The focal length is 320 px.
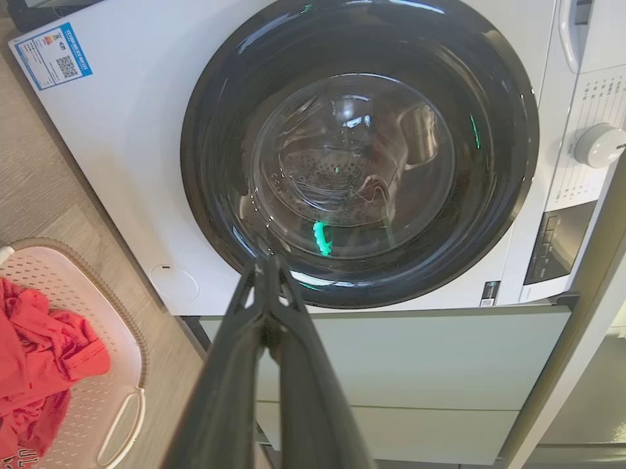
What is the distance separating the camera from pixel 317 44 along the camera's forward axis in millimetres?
355

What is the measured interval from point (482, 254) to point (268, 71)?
1.314 ft

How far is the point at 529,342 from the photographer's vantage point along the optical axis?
702 mm

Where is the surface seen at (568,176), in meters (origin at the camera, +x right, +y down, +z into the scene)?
(0.339, -0.077, 0.455)

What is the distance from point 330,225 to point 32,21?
539 millimetres

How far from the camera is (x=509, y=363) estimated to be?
756 mm

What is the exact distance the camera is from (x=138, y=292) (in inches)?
26.71

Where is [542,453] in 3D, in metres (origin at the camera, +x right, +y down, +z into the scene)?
(0.757, 0.725, 1.124)

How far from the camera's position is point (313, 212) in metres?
0.545

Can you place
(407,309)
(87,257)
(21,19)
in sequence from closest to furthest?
(21,19) → (87,257) → (407,309)

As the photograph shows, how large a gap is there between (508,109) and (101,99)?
542 mm

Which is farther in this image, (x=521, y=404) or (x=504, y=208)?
(x=521, y=404)

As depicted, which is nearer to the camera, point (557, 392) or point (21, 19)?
point (21, 19)

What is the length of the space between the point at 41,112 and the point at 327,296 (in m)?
0.580

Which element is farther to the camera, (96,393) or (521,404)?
(521,404)

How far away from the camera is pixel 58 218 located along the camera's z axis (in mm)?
491

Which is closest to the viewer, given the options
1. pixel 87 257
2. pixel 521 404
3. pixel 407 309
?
pixel 87 257

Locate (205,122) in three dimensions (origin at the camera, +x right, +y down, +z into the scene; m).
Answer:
(-0.143, -0.150, 0.408)

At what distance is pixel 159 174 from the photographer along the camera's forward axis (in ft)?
1.638

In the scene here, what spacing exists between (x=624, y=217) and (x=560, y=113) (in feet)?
0.677

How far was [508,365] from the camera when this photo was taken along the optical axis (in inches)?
29.92

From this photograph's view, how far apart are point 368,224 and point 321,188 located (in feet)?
0.332

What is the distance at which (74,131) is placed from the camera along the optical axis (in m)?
0.469
